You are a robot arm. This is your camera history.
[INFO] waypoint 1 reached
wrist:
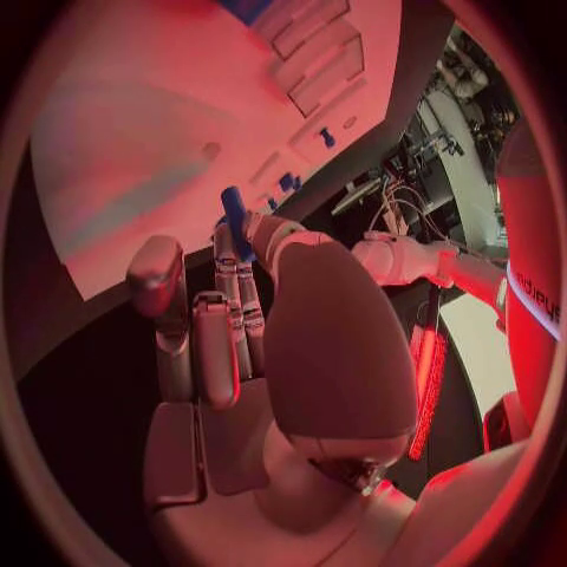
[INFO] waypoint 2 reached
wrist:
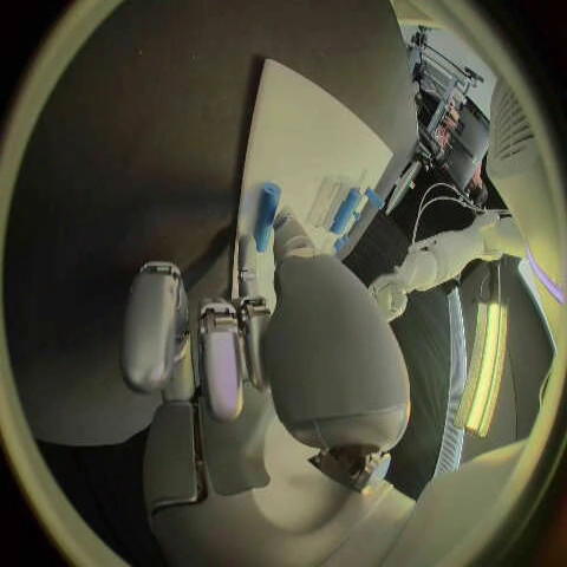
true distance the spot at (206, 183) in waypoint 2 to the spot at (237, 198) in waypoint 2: 0.028 meters
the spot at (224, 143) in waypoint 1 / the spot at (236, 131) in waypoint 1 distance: 0.014 meters
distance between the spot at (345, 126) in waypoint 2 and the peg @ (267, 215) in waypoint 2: 0.113 meters
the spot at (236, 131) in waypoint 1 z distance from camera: 0.109 meters
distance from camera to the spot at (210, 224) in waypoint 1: 0.232 meters
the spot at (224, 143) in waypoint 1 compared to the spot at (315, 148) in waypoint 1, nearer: the spot at (224, 143) in waypoint 1
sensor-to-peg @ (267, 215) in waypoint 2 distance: 0.113 meters
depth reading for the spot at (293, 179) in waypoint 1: 0.224 meters
